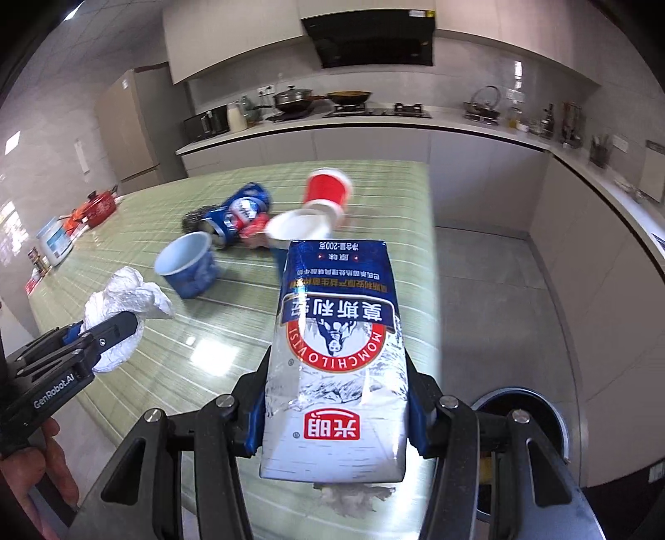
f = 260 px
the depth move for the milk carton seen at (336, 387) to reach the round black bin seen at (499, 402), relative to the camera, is farther
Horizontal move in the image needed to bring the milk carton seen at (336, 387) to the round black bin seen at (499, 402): right.
